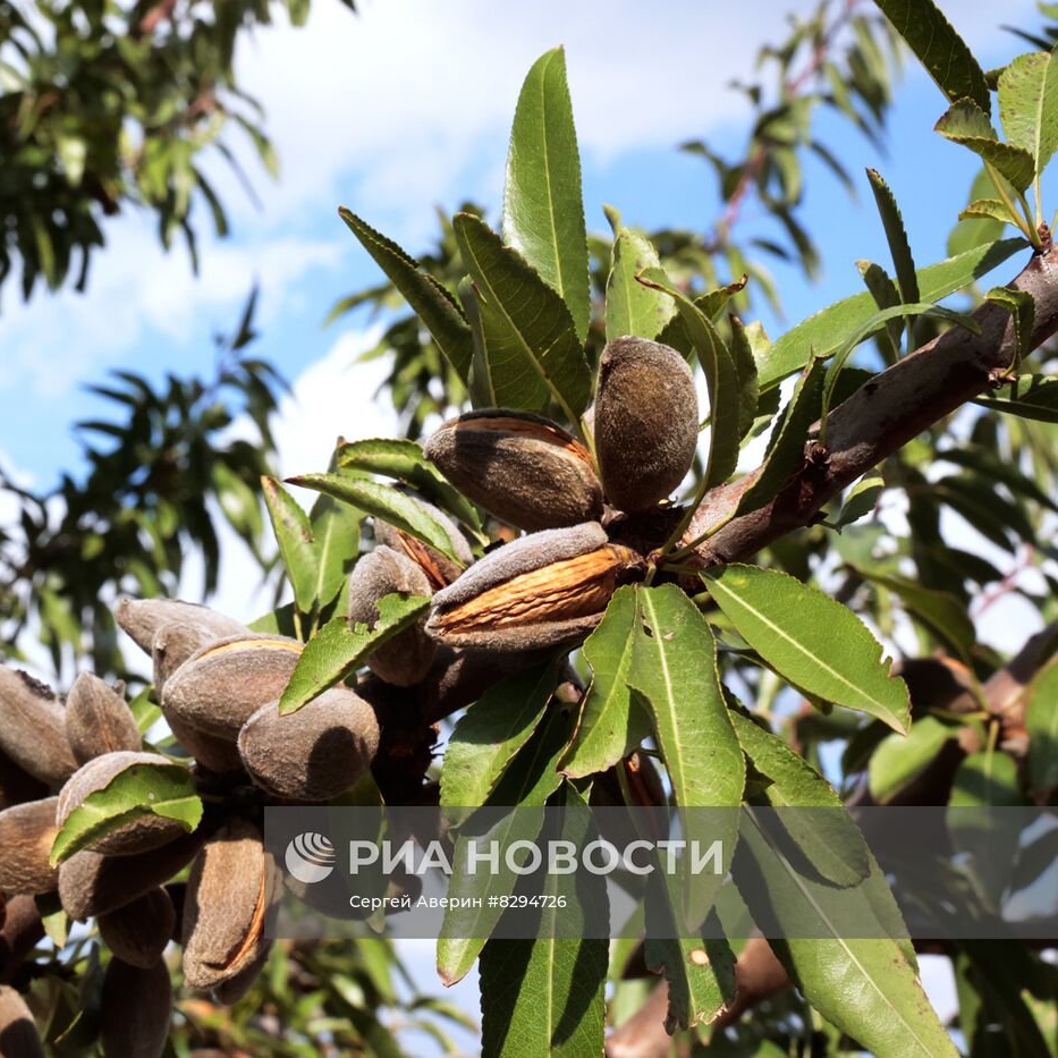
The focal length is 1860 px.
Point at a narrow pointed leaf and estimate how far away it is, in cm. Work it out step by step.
Location: (688, 725)
Opposite edges: (663, 585), (704, 915)
Apparent size = sqrt((704 - 663)^2 + (915 - 585)^2) = 333 px
Physical size ≈ 5.2 cm
Depth = focal length * physical size / apparent size = 1860 * 5.2 / 333 = 29.0 cm
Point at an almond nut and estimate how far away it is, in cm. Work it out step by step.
Location: (533, 591)
Opposite edges: (430, 633), (633, 551)
Apparent size = sqrt((633 - 430)^2 + (633 - 551)^2) = 219 px
Physical size ≈ 3.6 cm
Depth = focal length * physical size / apparent size = 1860 * 3.6 / 219 = 30.6 cm
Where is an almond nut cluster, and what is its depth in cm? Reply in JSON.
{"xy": [140, 847], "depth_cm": 32.9}
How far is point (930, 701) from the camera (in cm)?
50.6
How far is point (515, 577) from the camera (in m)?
0.31
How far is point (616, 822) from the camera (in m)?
0.33
